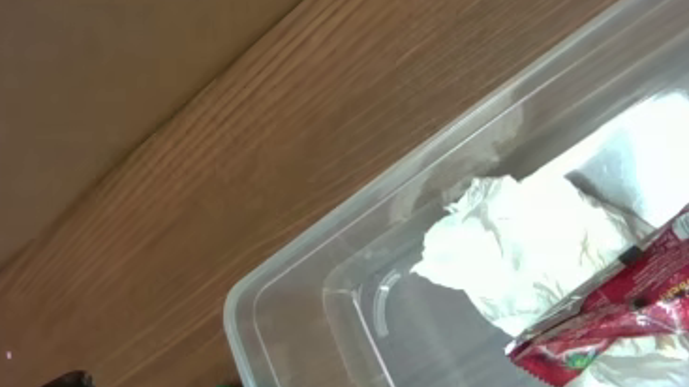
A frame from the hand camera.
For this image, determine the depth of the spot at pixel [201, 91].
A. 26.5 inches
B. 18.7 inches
B
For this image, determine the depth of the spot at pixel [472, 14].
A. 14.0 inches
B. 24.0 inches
A
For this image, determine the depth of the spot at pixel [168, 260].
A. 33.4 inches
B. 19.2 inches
B
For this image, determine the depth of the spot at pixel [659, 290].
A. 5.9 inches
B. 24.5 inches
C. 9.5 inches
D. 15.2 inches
C
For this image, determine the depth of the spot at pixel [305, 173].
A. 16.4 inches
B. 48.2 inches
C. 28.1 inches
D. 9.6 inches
A
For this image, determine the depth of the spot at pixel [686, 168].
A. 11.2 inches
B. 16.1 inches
A
